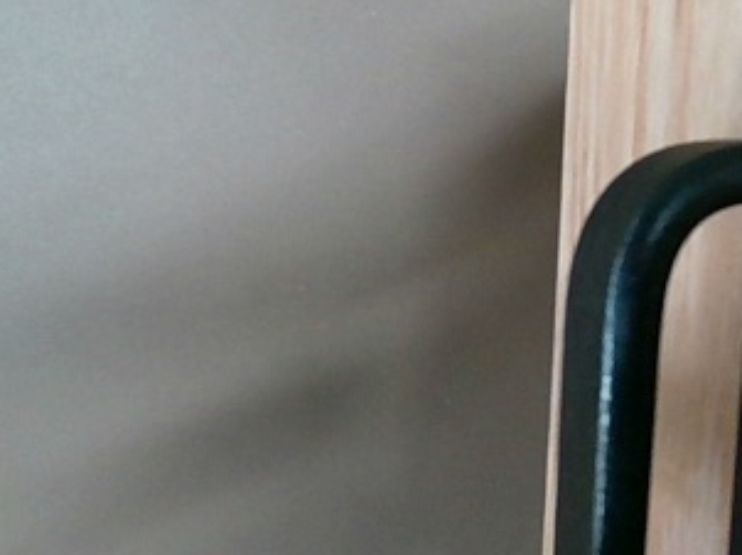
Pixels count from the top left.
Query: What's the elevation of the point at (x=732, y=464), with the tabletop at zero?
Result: about 8.8 inches
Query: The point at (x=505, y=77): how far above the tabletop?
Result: about 0.0 inches
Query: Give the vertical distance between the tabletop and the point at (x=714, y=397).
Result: about 8.6 inches
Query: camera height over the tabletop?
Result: about 13.5 inches
